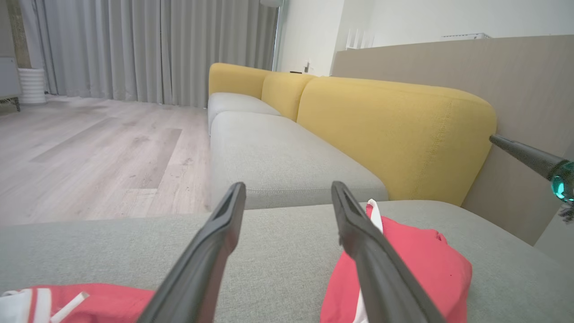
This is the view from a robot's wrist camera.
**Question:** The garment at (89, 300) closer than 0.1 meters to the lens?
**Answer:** no

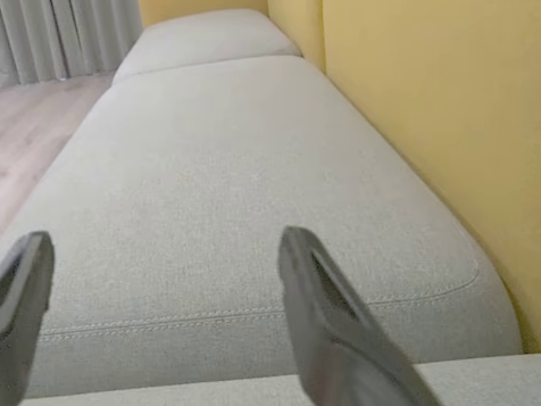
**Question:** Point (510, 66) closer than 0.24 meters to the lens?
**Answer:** no

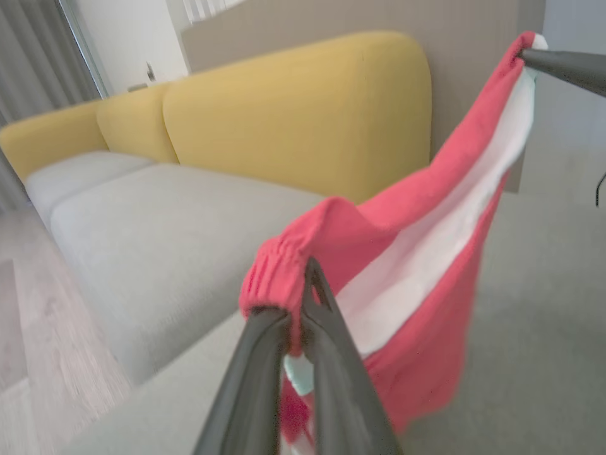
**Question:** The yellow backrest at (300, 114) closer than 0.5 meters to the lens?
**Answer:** no

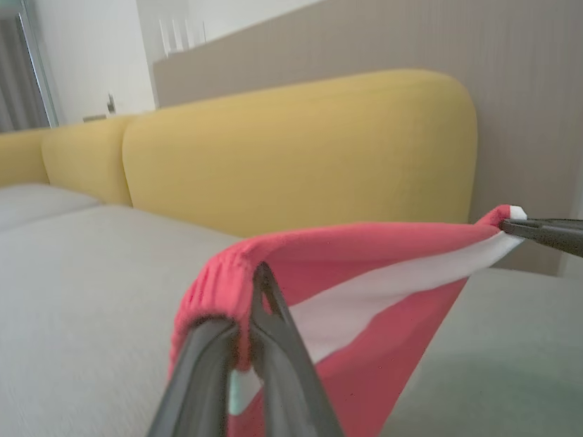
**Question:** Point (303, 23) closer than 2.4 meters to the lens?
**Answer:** yes

